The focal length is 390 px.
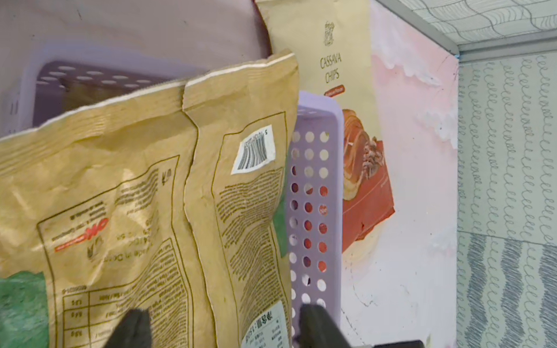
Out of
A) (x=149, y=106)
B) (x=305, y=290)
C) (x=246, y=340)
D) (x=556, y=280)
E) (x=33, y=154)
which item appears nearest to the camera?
(x=33, y=154)

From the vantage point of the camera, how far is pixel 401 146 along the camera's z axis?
619 millimetres

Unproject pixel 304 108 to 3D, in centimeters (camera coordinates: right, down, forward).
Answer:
(2.0, -5.2, 31.9)

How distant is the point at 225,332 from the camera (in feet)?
0.816

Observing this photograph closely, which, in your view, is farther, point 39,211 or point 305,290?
point 305,290

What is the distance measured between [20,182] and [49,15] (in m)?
0.147

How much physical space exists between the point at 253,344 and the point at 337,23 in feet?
1.104

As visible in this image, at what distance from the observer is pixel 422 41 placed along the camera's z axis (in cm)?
67.1

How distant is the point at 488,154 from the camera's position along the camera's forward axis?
0.833m

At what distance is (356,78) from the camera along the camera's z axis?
0.505 metres

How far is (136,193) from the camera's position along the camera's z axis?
0.595 feet

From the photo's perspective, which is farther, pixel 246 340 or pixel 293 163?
pixel 293 163

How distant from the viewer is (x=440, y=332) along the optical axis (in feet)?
2.402

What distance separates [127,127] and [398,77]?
1.711ft

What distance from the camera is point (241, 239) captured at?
249 mm

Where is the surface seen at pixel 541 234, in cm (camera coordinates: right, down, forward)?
(45.3, 9.0, 77.7)

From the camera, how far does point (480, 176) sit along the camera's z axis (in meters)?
0.842

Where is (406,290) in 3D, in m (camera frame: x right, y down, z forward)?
(0.182, 0.154, 0.635)

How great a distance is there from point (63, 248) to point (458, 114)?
0.775 meters

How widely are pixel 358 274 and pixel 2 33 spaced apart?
462mm

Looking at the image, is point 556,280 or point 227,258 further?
point 556,280

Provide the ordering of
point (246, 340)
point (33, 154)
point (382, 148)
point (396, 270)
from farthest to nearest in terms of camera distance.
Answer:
point (396, 270) → point (382, 148) → point (246, 340) → point (33, 154)

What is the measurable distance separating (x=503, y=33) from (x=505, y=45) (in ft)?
0.137
